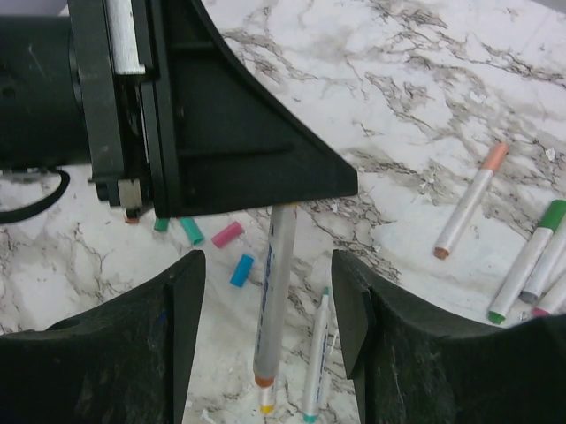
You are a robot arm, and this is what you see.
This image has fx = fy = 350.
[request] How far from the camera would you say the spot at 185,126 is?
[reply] It's about 13.3 cm away.
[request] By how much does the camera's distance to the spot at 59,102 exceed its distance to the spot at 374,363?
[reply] Roughly 2.9 cm.
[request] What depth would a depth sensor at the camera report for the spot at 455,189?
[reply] 32.5 cm, roughly.
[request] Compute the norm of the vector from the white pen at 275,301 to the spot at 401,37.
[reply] ~33.9 cm
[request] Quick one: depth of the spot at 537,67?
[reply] About 34.2 cm from the camera.
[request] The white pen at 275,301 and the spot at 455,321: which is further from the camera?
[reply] The white pen at 275,301, it's more distant.
